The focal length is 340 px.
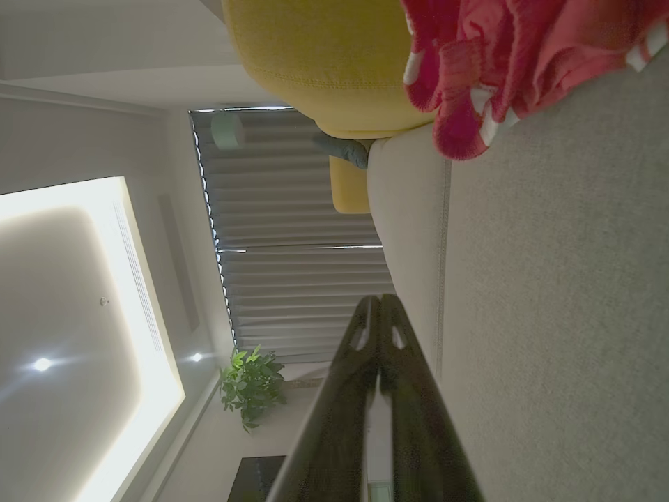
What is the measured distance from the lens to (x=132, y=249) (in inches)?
124.39

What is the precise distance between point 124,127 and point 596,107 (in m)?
3.710

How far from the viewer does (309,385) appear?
3.769 m

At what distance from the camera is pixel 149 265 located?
11.135ft

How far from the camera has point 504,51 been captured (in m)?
0.139

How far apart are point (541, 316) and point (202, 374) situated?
4632mm

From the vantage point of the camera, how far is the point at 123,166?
3.144 metres

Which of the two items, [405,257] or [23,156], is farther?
[23,156]

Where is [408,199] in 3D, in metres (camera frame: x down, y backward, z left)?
(-0.120, -0.806, -0.174)

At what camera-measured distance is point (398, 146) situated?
1070mm

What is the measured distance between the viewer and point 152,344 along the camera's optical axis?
3.377 meters

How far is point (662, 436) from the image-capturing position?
108mm

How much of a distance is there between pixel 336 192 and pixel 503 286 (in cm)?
278.0

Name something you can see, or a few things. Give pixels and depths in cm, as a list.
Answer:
- potted plant (250, 384): 352.9 cm

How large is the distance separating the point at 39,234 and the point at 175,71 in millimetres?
1413

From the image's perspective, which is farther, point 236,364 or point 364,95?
point 236,364

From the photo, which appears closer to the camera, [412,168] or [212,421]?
[412,168]

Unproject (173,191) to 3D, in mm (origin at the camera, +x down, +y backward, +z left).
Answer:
(-624, -3936, 1700)
